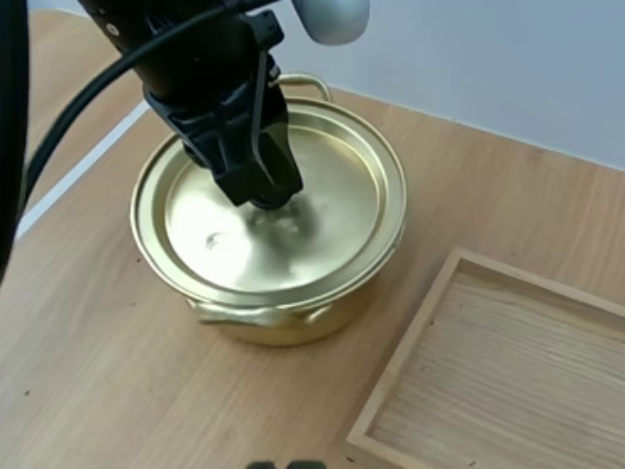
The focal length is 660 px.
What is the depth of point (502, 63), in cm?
49.7
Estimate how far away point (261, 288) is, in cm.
37.7
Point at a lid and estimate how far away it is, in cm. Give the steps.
Position in the image: (295, 256)
Opposite edges: (144, 254), (402, 169)
Size in pixels = √((402 - 144)² + (254 - 169)²) = 272 px
Actual size ≈ 17.0 cm
Depth = focal length × actual size / size in pixels = 660 × 17.0 / 272 = 41.2 cm
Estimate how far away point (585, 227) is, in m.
0.49
